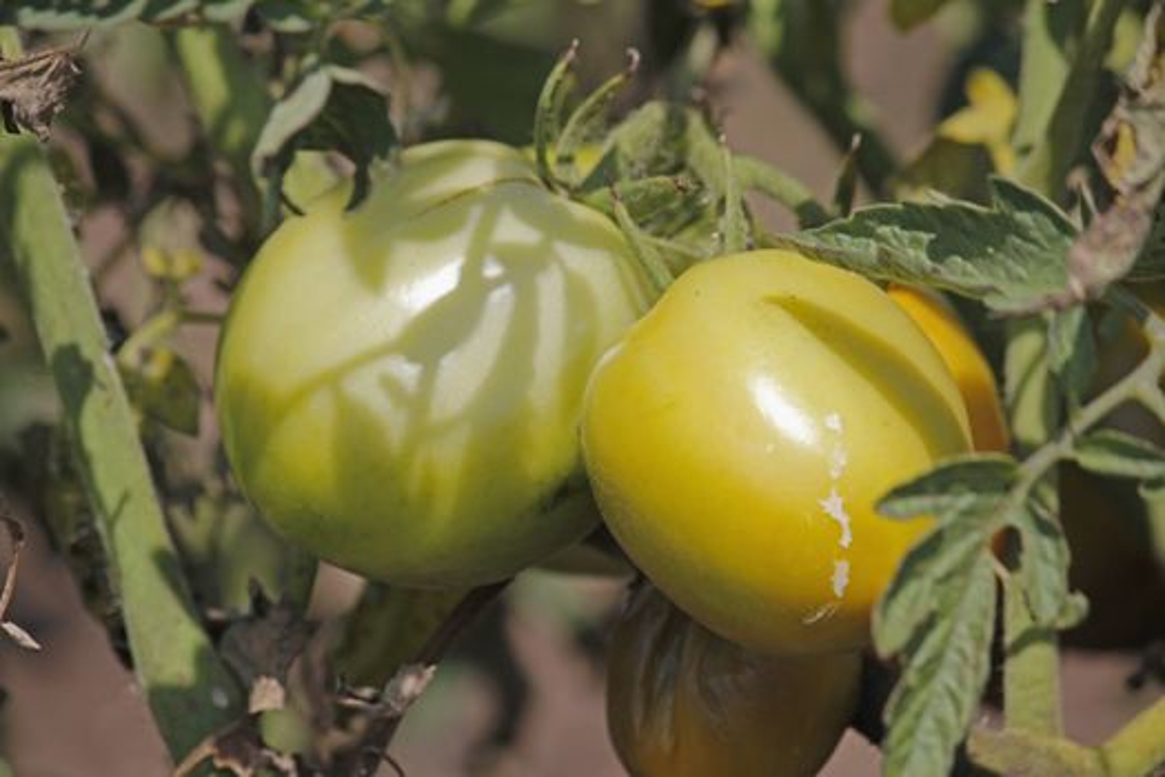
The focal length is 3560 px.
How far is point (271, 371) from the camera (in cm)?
57.7
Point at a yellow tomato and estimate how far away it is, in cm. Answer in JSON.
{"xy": [771, 447], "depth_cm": 54.2}
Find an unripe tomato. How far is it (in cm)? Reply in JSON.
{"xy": [424, 369], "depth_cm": 57.0}
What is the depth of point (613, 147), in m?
0.61
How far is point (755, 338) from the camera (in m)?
0.55
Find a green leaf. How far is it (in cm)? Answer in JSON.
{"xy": [955, 245], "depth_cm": 54.2}
